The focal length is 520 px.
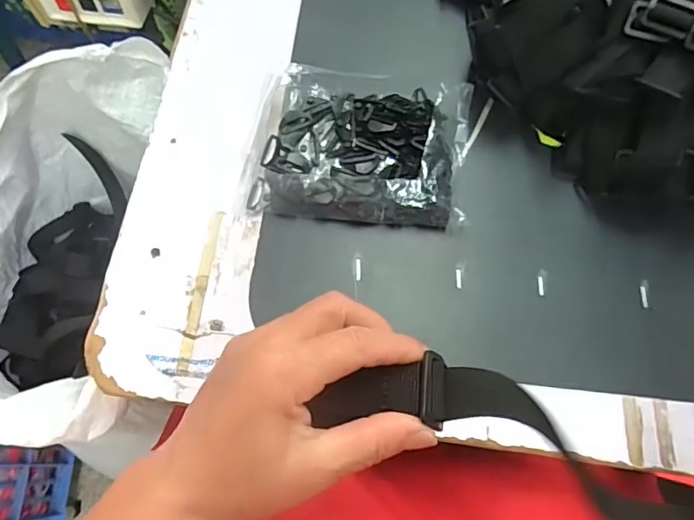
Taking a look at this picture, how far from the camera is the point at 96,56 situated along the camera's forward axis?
482 millimetres

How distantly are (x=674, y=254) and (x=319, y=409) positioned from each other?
1.081 ft

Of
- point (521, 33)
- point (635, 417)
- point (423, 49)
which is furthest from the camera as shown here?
point (423, 49)

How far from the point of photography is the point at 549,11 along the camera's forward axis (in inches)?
15.91

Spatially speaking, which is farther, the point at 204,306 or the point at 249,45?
the point at 249,45

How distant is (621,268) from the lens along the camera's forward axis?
1.357 feet

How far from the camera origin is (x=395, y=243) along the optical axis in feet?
1.374

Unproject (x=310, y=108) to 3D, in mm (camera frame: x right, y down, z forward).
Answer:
(-32, -132, 453)

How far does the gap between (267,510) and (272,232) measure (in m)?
0.243

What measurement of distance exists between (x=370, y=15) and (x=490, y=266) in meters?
0.276

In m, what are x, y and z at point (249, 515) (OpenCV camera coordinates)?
(-0.040, 0.105, 0.213)

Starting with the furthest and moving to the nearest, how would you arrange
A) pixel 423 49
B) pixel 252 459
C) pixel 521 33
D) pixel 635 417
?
pixel 423 49 → pixel 521 33 → pixel 635 417 → pixel 252 459

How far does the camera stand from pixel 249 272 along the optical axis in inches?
16.00

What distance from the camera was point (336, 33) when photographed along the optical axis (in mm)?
498

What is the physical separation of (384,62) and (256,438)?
37.6 centimetres

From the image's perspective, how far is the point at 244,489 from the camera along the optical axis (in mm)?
211

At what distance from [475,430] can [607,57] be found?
0.937ft

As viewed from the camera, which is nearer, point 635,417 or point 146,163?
point 635,417

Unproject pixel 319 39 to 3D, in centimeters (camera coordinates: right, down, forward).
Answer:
(-2.6, -21.1, 49.6)

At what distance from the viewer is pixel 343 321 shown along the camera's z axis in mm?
246

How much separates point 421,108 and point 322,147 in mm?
91

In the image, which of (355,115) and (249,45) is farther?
(249,45)

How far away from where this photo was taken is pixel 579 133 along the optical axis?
1.398 feet
